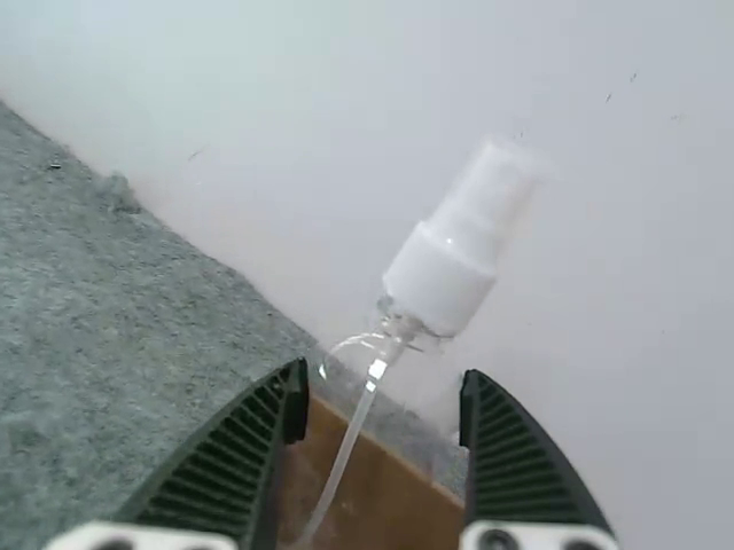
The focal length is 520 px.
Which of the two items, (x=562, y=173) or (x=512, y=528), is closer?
(x=512, y=528)

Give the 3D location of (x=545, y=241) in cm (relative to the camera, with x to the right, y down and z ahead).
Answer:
(7.4, -1.5, 22.9)

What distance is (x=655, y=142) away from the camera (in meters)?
0.20

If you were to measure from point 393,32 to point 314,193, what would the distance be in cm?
8.4

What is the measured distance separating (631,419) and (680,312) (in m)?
0.05

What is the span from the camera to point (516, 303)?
0.24 metres

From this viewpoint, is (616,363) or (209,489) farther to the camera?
(616,363)

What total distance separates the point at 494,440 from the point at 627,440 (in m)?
0.17

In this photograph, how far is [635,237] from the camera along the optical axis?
8.46 inches

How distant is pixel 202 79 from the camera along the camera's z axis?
0.900ft

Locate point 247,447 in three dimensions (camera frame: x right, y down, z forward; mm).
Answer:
(-24, 32, 97)

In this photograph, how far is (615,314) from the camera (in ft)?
0.74

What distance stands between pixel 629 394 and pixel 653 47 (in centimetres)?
14.4

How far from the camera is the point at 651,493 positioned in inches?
9.27

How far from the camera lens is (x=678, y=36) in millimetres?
193

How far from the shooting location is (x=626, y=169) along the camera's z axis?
0.21 m

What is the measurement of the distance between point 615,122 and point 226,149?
188mm

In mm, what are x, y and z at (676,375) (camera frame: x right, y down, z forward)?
(127, 42, 221)

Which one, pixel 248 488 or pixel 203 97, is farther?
pixel 203 97

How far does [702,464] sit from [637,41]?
7.05 inches

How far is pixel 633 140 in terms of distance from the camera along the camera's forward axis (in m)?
0.21
